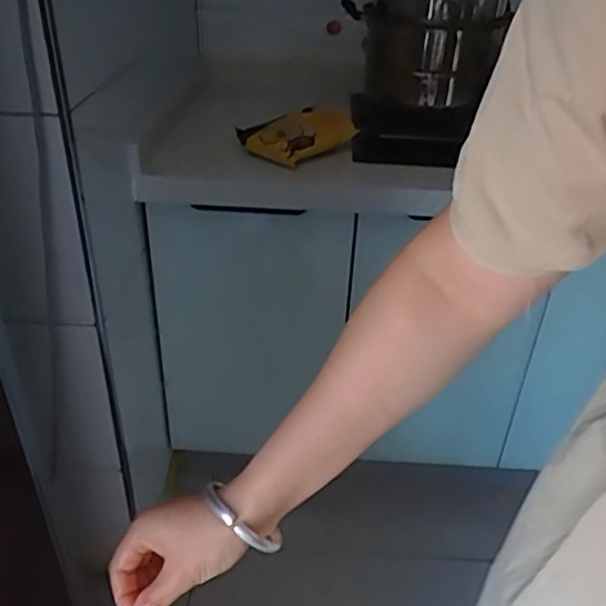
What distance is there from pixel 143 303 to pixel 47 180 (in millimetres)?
408

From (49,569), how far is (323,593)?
0.541 metres

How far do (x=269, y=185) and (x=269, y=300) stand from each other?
1.626 ft

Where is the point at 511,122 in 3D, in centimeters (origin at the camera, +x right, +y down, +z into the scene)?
(9.8, -8.5, 29.6)

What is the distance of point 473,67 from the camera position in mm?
1139

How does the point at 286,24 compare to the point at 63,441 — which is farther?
the point at 286,24

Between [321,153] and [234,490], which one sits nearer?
[234,490]

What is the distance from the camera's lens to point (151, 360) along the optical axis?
4.084 ft

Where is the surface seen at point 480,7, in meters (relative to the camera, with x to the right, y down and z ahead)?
(0.311, -0.520, 1.100)

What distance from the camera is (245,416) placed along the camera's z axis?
1495 millimetres

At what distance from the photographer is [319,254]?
1.497 meters

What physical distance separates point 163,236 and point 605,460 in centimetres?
86.9

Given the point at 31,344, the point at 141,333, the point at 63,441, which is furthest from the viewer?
the point at 141,333

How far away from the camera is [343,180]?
1009mm

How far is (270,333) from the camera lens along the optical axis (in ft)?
4.893

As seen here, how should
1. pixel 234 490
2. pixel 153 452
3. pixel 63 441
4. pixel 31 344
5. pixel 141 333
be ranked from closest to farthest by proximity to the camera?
1. pixel 234 490
2. pixel 31 344
3. pixel 63 441
4. pixel 141 333
5. pixel 153 452

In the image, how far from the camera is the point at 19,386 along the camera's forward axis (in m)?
0.941

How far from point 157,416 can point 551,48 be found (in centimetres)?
117.9

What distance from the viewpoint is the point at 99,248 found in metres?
1.009

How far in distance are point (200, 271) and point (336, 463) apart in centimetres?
92.4

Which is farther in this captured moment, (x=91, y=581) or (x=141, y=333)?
(x=141, y=333)

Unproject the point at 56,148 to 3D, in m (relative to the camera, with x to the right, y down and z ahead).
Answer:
(-0.297, -0.186, 0.754)

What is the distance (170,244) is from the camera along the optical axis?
1212 mm
